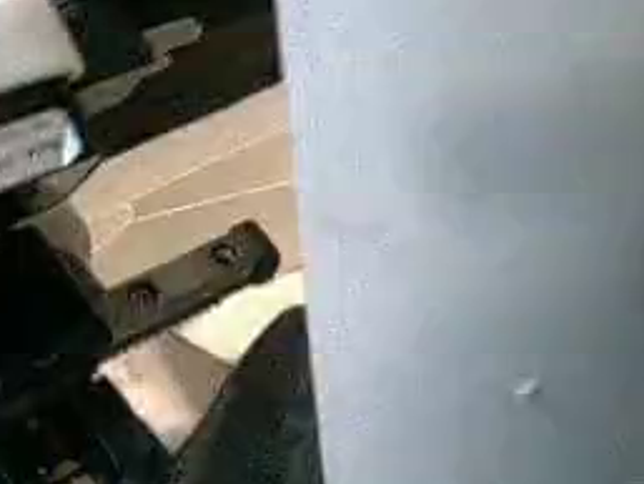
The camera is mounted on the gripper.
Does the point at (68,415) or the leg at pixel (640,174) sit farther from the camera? point at (68,415)
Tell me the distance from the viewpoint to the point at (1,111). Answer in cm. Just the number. 17.3
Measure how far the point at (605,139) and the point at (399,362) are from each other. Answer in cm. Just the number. 1.9
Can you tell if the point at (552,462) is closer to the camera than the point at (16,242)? yes
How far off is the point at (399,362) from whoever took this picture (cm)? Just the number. 5.8
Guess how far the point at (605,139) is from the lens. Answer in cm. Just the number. 4.7
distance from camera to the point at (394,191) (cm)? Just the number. 5.4
